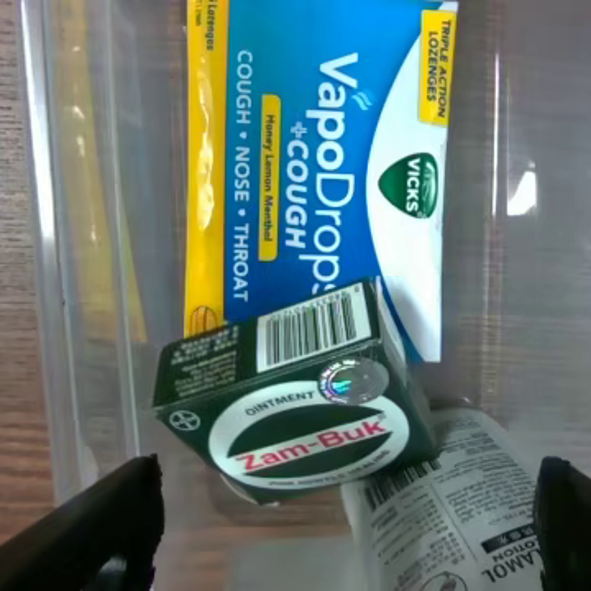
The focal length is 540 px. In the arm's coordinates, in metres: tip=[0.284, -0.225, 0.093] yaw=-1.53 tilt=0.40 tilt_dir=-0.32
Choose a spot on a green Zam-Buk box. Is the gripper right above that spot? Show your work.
Green Zam-Buk box: at (291, 399)
Spot straight below the gripper: (327, 420)
Error right in the picture ~ -0.009 m
Error up in the picture ~ 0.005 m
Picture right, in the arm's axes = (cos(yaw), sin(yaw)) = (cos(-1.53), sin(-1.53)) = (0.041, -0.999)
Picture up, in the arm's axes = (-sin(yaw), cos(yaw)) = (0.999, 0.041)
Move = error right * picture right + error up * picture up = -0.009 * (0.041, -0.999) + 0.005 * (0.999, 0.041) = (0.005, 0.009) m
Target = tip + move = (0.284, -0.225) + (0.005, 0.009) = (0.289, -0.216) m
Distance to move = sqrt(0.005**2 + 0.009**2) = 0.010 m
Lined up (within 0.02 m)? 0.010 < 0.02, so yes
